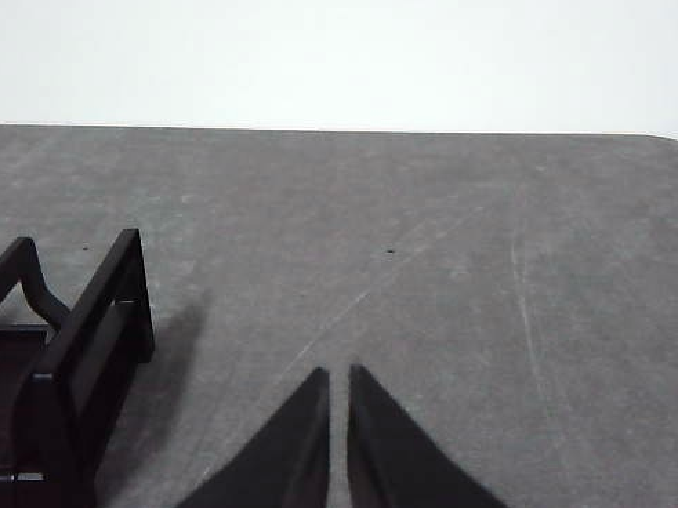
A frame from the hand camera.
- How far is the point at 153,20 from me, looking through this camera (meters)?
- around 0.658 m
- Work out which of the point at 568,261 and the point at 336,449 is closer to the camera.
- the point at 336,449
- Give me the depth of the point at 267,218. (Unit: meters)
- around 0.515 m
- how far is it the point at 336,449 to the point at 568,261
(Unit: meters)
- around 0.256 m
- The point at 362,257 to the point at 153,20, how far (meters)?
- around 0.383 m
